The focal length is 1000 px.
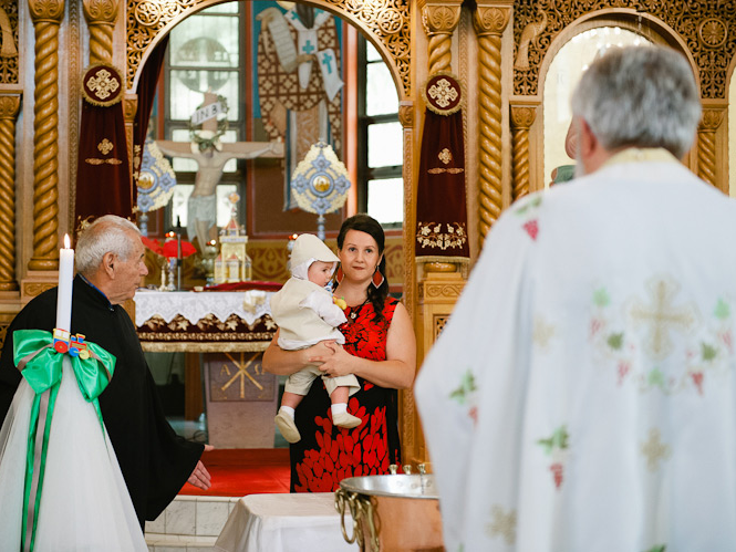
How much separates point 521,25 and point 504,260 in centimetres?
603

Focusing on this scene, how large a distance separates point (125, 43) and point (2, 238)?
1.61m

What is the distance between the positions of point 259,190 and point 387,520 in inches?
376

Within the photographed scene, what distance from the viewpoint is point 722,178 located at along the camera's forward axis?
7.59 meters

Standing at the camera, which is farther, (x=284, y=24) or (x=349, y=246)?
(x=284, y=24)

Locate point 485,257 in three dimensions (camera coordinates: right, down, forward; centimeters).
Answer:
(21, -3, 177)

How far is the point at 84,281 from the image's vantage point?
323cm

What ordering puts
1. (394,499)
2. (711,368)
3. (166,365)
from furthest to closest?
(166,365)
(394,499)
(711,368)

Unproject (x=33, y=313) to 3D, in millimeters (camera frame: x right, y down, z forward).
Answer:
(-1038, 117, 3087)

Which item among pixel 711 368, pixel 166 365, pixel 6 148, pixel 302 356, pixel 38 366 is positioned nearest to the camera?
pixel 711 368

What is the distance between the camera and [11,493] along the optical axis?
8.96 feet

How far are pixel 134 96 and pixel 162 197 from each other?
283 centimetres

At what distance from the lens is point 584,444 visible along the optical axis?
1.69 m

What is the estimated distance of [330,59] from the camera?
11.5 m

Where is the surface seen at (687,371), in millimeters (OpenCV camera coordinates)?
(558, 166, 1755)

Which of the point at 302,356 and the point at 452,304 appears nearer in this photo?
the point at 302,356

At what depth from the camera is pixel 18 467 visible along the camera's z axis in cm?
274

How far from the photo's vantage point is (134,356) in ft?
10.9

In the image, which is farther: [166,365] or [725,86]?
[166,365]

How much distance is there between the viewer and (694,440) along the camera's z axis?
176cm

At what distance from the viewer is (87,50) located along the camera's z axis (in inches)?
275

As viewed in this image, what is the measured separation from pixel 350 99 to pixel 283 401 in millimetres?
8225

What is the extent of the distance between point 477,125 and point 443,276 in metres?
1.16
